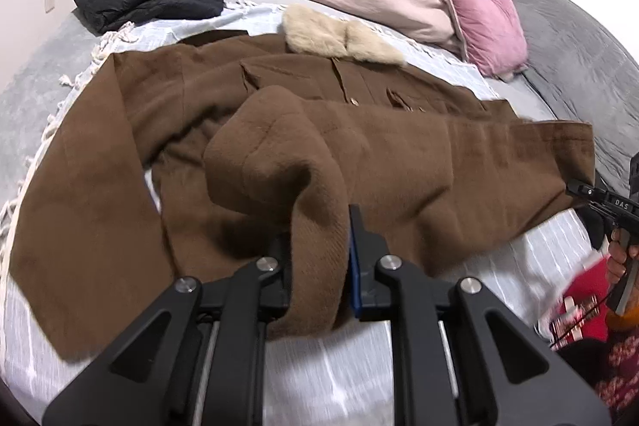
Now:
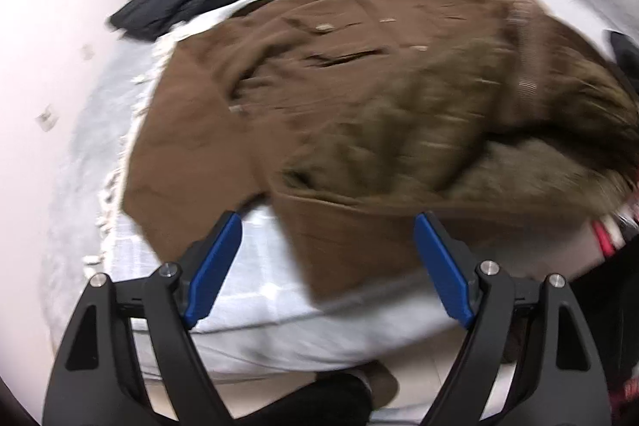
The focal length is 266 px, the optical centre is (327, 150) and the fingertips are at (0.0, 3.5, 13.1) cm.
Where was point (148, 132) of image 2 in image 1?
[44, 179]
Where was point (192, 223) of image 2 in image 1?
[84, 326]
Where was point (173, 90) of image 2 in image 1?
[83, 129]
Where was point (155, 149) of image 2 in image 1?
[50, 205]
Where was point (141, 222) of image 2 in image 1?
[29, 302]
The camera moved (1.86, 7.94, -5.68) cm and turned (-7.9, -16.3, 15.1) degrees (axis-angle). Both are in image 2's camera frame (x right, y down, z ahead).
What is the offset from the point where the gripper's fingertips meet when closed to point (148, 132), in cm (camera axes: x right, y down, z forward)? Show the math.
Same point in image 1: (44, 179)
Lens distortion: too large to triangulate
Estimated depth ≈ 24.9 cm
Right of the camera ≈ -20.1 cm
Down from the camera ≈ -2.0 cm
Offset = (right, down, depth) − fingertips = (-20.1, -2.0, 24.9) − (0.0, 3.5, 13.1) = (-20.1, -5.5, 11.8) cm
Between the fingers? no
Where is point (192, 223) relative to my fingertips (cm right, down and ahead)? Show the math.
Same point in image 1: (84, 326)
Lens distortion: too large to triangulate
Estimated depth ≈ 20.7 cm
Right of the camera ≈ -11.9 cm
Down from the camera ≈ 6.5 cm
Offset = (right, down, depth) − fingertips = (-11.9, 6.5, 20.7) − (0.0, 3.5, 13.1) = (-11.9, 3.0, 7.6) cm
Between the fingers? no
